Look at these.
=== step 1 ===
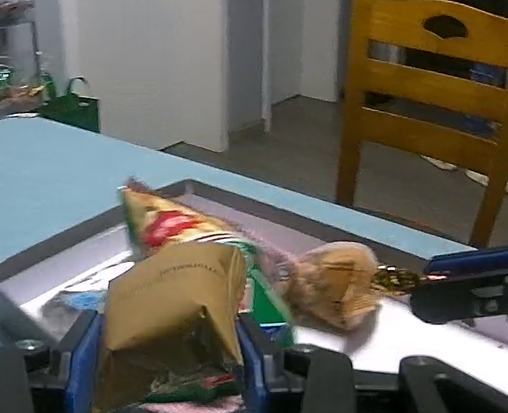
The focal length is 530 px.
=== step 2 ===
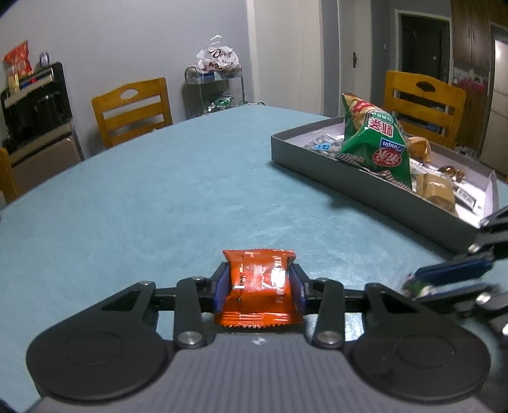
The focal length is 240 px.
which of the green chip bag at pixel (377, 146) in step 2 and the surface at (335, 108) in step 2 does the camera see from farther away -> the surface at (335, 108) in step 2
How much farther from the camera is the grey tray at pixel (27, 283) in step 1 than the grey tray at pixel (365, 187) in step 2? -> 9.9 cm
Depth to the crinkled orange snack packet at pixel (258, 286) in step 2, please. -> 13.3 cm
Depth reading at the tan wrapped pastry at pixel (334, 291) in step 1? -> 30.6 cm
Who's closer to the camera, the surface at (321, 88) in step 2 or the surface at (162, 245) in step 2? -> the surface at (162, 245) in step 2
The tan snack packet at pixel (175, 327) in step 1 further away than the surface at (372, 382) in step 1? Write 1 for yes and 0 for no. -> 1
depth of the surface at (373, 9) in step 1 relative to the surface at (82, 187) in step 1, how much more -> 60.0 cm
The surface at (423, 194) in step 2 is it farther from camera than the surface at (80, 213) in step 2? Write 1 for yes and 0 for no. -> 0
